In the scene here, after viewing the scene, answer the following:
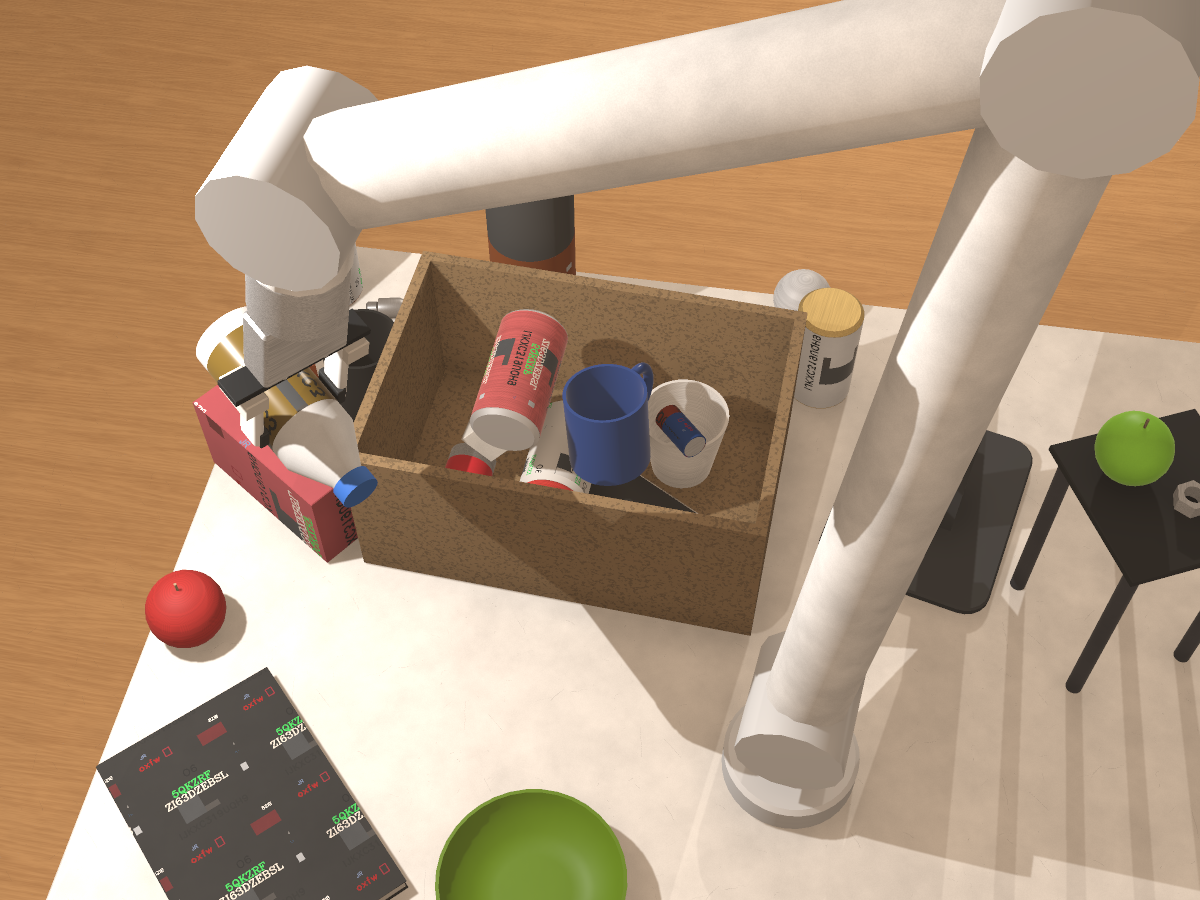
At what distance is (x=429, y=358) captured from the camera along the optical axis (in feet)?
4.975

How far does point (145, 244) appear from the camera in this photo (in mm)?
2734

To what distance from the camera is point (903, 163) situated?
2.857 meters

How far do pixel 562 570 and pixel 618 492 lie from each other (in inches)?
5.36

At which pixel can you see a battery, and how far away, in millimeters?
(680, 431), 1405 millimeters

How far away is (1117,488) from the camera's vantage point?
1245mm

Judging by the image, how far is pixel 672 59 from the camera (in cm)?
73.0

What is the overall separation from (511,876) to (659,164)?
724 mm

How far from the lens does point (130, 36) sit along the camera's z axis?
3092 mm

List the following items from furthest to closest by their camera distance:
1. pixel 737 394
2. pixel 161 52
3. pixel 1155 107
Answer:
pixel 161 52, pixel 737 394, pixel 1155 107

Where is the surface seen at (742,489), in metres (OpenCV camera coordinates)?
(0.143, 0.040, 1.496)

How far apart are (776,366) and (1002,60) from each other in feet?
2.759

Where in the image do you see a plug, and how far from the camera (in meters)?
(386, 306), 1.624 meters

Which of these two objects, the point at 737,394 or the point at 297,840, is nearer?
the point at 297,840

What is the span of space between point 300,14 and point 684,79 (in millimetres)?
2607

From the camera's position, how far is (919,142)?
289.2cm

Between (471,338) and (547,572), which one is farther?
(471,338)

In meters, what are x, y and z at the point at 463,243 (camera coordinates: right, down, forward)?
(-0.250, -0.379, 2.733)

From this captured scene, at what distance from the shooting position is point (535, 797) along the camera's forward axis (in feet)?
4.183
